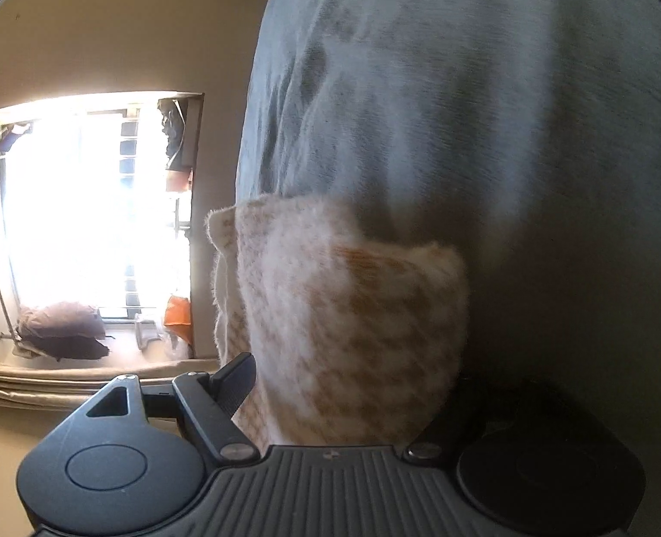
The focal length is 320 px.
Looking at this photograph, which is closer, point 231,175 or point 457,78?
point 457,78

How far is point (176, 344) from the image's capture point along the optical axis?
1.825 meters

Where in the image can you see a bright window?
[84, 201]

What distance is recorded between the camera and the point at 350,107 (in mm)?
155

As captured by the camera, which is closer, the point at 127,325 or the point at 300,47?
the point at 300,47

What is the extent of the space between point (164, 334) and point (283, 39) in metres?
2.075

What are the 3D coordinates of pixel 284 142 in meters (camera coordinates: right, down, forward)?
(-0.040, -0.111, 0.266)

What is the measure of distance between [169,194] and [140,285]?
87.4 cm

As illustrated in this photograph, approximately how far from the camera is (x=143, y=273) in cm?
209.4

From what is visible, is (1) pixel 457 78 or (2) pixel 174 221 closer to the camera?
(1) pixel 457 78

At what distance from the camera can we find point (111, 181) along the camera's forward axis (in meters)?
1.738

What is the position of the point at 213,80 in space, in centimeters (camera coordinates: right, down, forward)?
(-49.3, -80.2, 112.8)

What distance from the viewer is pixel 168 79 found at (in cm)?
105.7

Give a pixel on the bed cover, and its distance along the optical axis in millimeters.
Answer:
[464, 115], 84 millimeters

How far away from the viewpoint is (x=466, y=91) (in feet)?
0.268

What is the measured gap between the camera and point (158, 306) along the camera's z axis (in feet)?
7.300

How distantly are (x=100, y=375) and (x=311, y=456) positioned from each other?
1946 mm

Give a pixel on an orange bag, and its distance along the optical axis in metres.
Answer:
(177, 317), 1.663 metres

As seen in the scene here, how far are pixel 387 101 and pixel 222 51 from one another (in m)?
1.360

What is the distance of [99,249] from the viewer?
1.893 m
